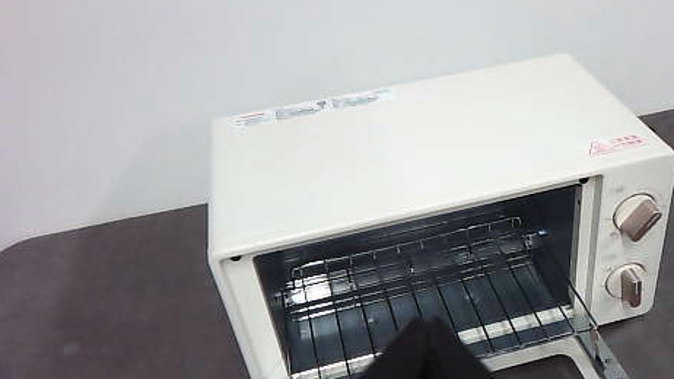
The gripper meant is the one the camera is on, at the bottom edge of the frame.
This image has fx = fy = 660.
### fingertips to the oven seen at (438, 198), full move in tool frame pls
0.8 centimetres right, 9.2 centimetres down, 34.7 centimetres forward.

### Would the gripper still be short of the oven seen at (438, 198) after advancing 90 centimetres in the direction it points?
No.

